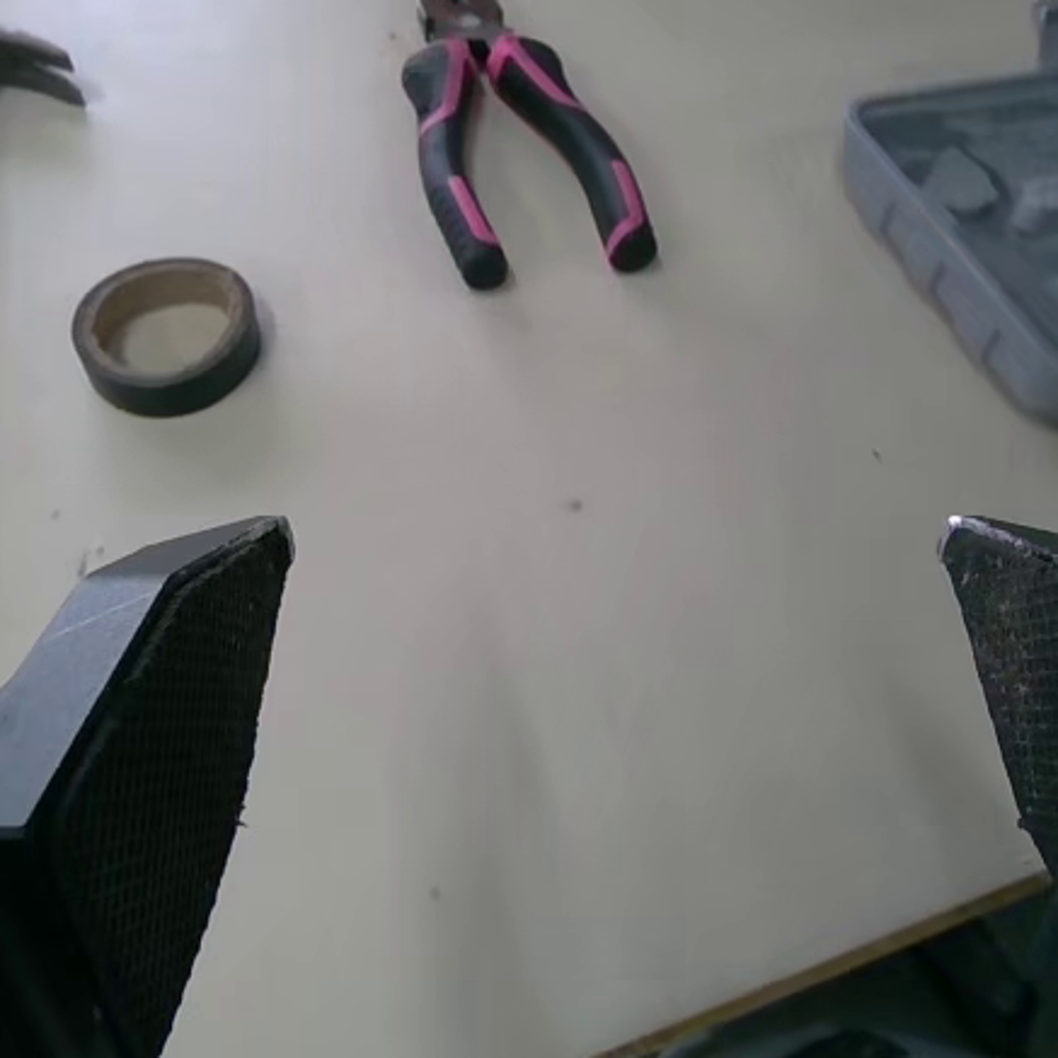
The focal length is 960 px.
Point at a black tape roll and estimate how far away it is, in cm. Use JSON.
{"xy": [151, 284], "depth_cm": 23.6}
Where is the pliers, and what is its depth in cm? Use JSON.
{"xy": [468, 39], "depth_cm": 30.0}
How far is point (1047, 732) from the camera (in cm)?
8.3
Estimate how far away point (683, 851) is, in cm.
17.4
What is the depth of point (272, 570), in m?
0.097
